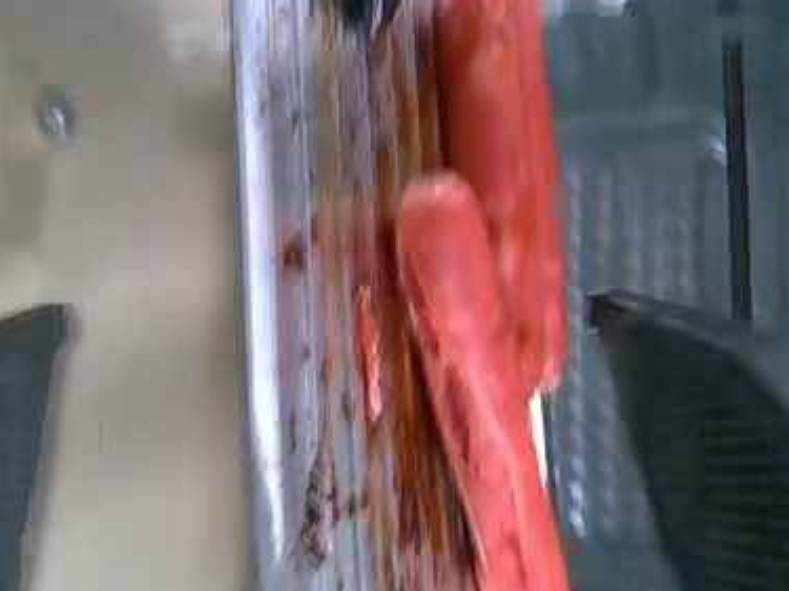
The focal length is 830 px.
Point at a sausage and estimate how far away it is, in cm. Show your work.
Pixel: (442, 251)
Opposite edges: (441, 435), (524, 412)
Span in pixels = sqrt((524 - 441)**2 + (435 - 412)**2) = 86 px
Actual span ~ 1.7 cm
Distance = focal length * actual span / span in pixels = 830 * 1.7 / 86 = 16.4 cm
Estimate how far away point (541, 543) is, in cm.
16.5
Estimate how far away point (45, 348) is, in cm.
9.2
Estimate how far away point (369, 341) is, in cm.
14.5
